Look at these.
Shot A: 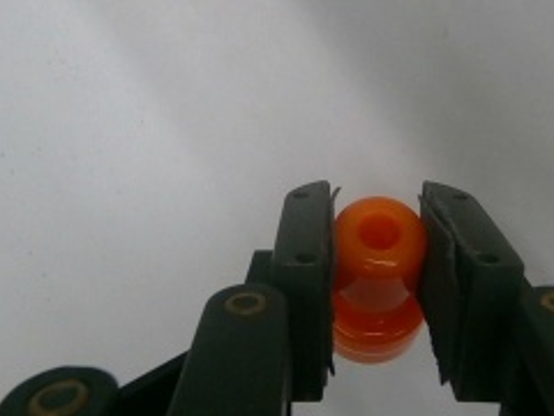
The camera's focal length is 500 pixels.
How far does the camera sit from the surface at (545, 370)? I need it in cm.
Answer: 5.9 centimetres
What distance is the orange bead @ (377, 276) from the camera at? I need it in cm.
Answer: 9.4 centimetres
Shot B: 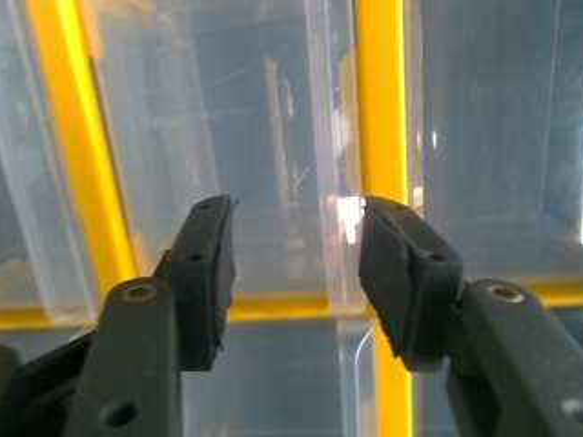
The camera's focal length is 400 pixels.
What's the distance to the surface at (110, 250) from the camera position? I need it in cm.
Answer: 13.3 centimetres
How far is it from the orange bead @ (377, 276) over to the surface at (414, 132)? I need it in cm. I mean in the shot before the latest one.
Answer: 6.7 centimetres
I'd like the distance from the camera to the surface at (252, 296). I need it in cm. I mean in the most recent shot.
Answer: 14.9 centimetres
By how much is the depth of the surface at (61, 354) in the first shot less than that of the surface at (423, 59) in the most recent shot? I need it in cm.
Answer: 2.8 centimetres
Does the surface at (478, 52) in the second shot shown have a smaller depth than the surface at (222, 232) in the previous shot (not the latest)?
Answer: No
